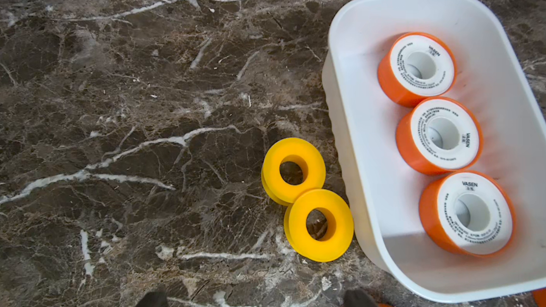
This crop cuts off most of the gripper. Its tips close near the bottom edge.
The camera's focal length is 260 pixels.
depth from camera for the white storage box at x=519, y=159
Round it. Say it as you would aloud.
Twenty-three centimetres

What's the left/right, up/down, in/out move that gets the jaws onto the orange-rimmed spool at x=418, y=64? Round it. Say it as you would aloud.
Eighteen centimetres to the right; four centimetres up; twenty-three centimetres forward

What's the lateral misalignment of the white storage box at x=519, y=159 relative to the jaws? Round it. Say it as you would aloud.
Twenty-three centimetres to the right

